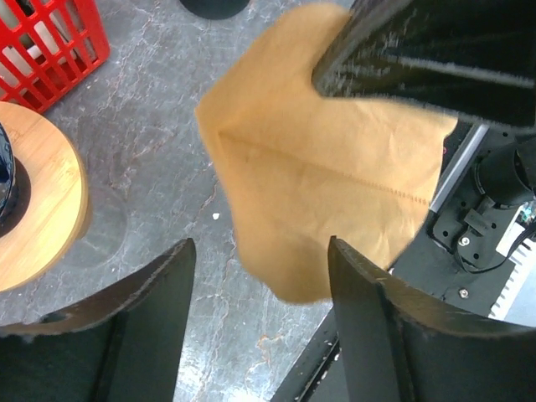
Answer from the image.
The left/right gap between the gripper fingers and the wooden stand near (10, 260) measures 5.9 inches left.
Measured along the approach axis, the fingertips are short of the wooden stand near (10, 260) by 1.1 inches.
